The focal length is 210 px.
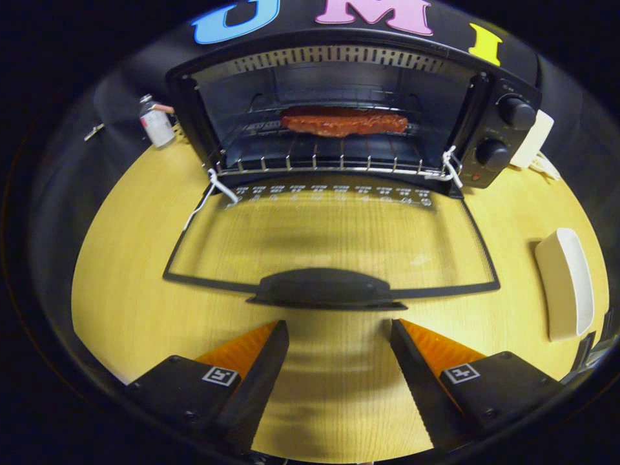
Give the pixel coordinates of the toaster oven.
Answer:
(345,110)

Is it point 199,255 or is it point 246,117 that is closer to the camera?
point 199,255

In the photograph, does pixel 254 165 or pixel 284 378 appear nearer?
pixel 284 378

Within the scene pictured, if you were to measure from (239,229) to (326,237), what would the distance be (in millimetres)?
89

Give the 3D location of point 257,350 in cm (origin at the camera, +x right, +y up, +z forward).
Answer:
(-3.3, -7.6, 10.0)

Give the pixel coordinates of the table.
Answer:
[131, 303]

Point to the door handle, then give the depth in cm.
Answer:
(325,288), 16.2 cm

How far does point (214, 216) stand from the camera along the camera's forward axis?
8.79 inches

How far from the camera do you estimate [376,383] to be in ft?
0.373

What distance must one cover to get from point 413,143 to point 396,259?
17.6 cm

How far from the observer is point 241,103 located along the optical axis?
0.724 feet

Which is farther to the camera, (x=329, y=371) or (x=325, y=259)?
(x=325, y=259)

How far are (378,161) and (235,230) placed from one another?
6.38 inches

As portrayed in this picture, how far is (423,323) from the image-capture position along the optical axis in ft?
0.443

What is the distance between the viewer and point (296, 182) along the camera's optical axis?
233 mm

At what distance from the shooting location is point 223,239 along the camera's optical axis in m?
0.204

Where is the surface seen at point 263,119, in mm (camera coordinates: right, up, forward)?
(-71, 181, 251)

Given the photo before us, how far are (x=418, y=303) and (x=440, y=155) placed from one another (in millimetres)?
167

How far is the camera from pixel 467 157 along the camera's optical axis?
0.489 feet

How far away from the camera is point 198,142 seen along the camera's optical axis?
6.87 inches
